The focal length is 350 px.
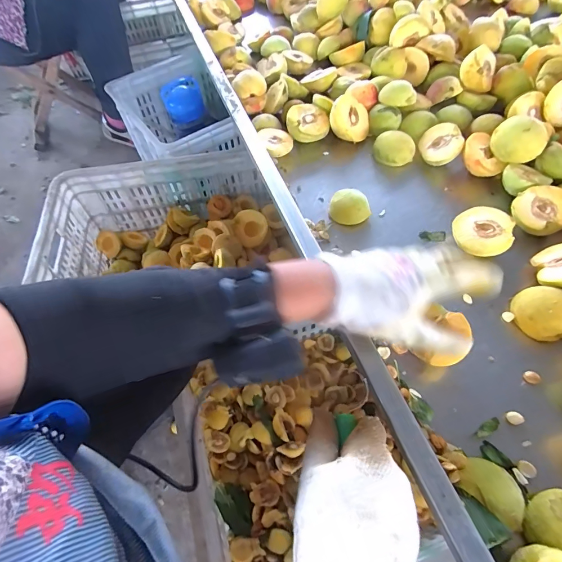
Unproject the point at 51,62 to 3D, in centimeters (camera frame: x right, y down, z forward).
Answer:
(-80.1, -76.2, 123.8)

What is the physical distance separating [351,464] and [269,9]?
1021 millimetres

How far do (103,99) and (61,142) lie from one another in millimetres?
323

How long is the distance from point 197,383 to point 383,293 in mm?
371

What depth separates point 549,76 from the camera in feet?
1.81

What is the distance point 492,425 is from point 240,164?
676 mm

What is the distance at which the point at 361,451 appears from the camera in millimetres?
253

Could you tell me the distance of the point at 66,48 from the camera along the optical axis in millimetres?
981

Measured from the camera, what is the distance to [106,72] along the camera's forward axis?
3.433 ft

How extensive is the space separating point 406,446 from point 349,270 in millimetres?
154

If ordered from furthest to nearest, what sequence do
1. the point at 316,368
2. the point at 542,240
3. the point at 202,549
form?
the point at 316,368 > the point at 542,240 > the point at 202,549

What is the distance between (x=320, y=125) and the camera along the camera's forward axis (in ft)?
1.86

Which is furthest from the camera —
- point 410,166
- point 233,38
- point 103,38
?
point 103,38

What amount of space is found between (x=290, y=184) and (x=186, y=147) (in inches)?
16.23

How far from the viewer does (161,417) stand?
73.3 cm

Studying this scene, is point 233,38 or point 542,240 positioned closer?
point 542,240

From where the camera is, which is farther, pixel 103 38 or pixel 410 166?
pixel 103 38

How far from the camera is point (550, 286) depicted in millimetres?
398

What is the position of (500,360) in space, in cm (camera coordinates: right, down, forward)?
(23.4, 8.5, 37.8)

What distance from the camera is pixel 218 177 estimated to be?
82.7 cm

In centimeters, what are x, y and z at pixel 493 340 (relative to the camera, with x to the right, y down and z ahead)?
(23.3, 6.5, 39.0)

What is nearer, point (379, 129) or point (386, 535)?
point (386, 535)

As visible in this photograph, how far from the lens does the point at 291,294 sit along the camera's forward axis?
286 mm
